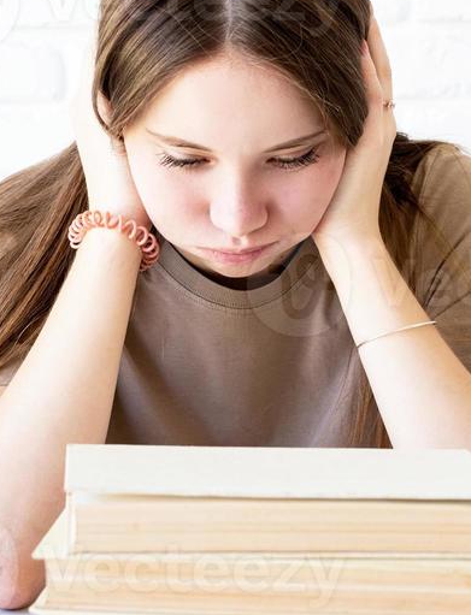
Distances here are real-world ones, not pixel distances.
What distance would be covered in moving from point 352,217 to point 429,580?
0.55 metres

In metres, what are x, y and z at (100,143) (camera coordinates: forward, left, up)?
(1.10, 0.12, 0.14)

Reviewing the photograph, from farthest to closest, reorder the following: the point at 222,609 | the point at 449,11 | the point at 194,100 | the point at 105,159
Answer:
the point at 449,11 → the point at 105,159 → the point at 194,100 → the point at 222,609

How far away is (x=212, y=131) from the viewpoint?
0.92 meters

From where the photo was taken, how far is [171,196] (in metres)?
0.97

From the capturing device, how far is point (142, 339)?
1.20m

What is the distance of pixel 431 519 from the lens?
0.56 meters

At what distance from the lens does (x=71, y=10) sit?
158 cm

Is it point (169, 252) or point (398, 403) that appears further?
point (169, 252)

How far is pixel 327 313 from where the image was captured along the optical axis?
120cm

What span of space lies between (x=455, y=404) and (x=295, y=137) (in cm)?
24

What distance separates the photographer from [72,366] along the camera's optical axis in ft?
3.31

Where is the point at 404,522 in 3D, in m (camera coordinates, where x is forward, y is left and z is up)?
(0.56, -0.08, -0.10)

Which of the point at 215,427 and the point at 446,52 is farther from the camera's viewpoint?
the point at 446,52

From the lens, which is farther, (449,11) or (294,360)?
(449,11)

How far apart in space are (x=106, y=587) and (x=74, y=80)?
1.11 meters

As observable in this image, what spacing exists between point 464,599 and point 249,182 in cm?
44

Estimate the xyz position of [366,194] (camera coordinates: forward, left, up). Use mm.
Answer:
(1085, -113, 98)

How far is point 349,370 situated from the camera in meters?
1.19

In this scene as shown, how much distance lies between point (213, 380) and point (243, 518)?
2.09ft

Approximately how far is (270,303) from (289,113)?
0.95 ft

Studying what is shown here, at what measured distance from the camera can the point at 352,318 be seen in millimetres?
1035

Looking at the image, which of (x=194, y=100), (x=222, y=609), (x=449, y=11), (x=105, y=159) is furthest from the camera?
(x=449, y=11)
